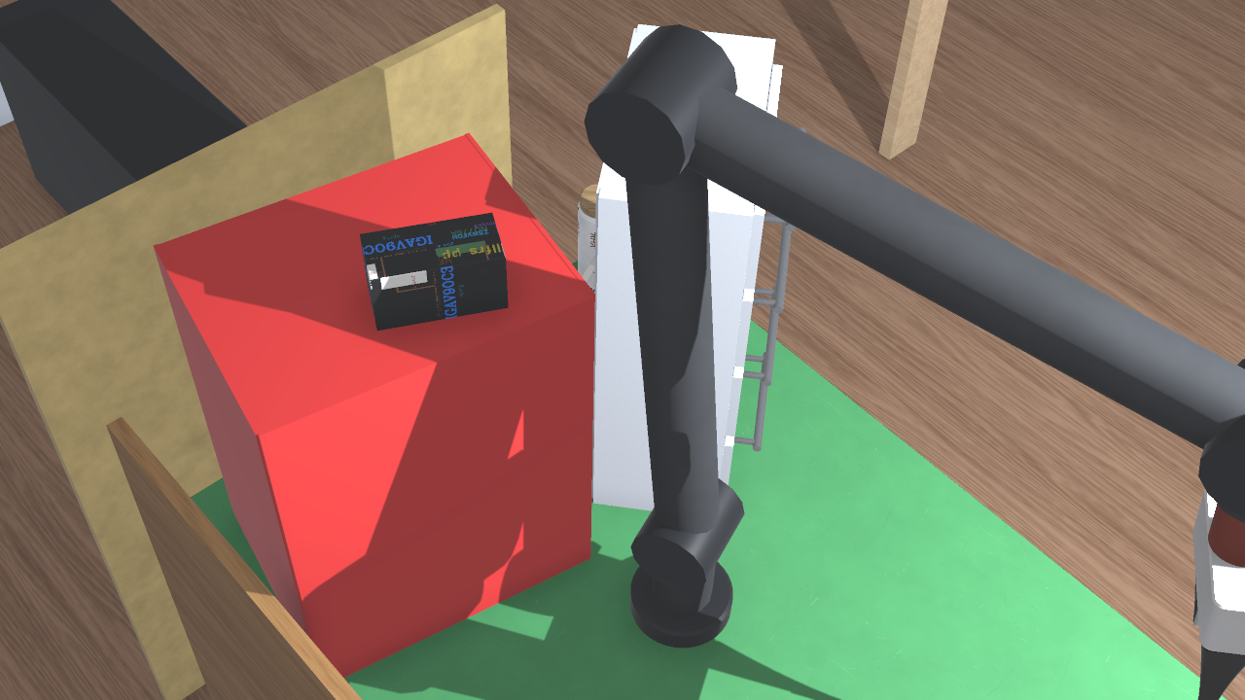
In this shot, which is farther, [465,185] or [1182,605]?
[1182,605]

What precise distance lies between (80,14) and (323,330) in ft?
7.12

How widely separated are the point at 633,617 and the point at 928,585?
1.214 feet

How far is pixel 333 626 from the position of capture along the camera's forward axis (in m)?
1.66

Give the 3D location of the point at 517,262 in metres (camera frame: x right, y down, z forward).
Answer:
(-0.107, -0.090, 1.530)

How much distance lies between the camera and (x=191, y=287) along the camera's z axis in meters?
1.50

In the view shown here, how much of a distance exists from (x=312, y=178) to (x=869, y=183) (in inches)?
45.83

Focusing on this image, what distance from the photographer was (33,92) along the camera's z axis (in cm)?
323.5

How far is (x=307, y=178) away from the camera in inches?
85.41

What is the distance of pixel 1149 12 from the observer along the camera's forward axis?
4.21 metres

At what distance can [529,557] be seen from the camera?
5.851 feet

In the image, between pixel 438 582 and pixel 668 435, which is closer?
pixel 668 435

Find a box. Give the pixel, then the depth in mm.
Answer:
(435, 270), 1422 mm

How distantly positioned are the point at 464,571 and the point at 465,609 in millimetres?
81

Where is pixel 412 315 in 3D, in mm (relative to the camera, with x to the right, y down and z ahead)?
(-205, -34, 1460)

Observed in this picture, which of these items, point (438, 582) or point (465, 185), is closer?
point (465, 185)

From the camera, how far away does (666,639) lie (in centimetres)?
177.0

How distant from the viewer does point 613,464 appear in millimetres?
1849
